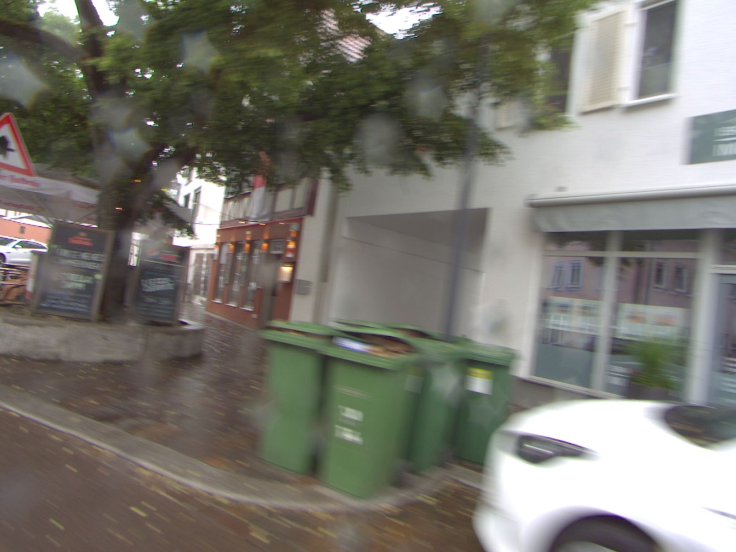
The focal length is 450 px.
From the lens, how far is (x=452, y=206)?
848cm

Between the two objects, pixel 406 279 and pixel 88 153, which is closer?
pixel 88 153

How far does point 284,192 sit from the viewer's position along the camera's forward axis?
12305 millimetres

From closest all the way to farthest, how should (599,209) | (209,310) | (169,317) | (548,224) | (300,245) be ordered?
(599,209), (548,224), (169,317), (300,245), (209,310)

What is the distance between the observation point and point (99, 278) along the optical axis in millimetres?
6574

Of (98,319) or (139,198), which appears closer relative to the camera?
(98,319)

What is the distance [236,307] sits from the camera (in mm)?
13894

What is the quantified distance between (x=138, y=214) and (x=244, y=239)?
654cm

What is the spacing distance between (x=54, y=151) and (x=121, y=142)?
4.62 ft

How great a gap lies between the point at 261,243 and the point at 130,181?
5.68m

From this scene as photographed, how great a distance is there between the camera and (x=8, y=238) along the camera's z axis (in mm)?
23702

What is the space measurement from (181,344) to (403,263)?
254 inches

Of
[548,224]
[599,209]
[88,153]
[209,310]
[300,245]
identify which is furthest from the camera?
[209,310]

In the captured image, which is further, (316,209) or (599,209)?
(316,209)

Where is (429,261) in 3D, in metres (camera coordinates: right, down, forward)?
(1.71, -0.39, 12.62)

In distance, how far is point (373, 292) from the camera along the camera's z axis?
11.5 metres

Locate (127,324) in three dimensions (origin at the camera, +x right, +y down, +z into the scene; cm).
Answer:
(-382, 75, 720)

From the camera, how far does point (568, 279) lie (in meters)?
9.49

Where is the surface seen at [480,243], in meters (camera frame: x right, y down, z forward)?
(2.86, -0.81, 11.54)

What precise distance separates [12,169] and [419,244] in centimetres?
870

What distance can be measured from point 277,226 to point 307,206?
1.51 meters

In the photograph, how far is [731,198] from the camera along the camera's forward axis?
5326 millimetres

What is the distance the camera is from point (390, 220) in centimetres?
1030
